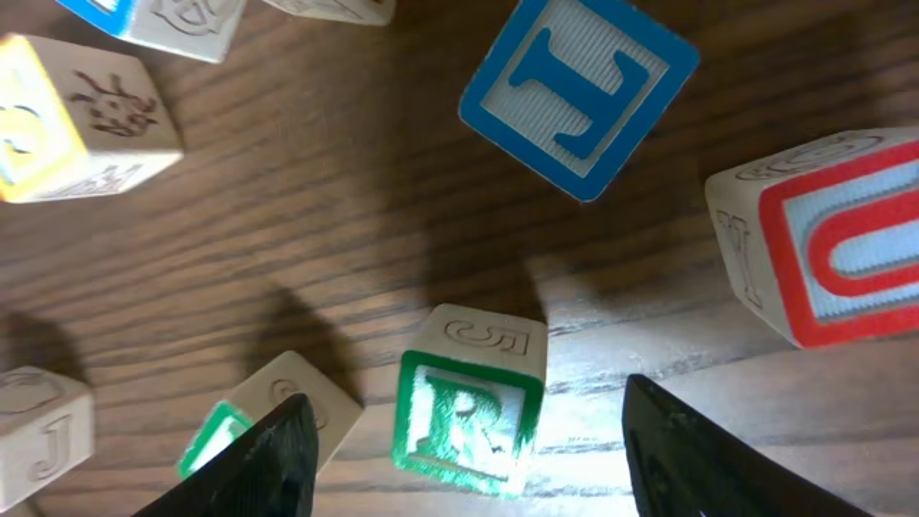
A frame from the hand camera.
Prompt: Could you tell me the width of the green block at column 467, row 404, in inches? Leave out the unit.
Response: 1.1

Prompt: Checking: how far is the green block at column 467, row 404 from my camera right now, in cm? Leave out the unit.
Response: 9.6

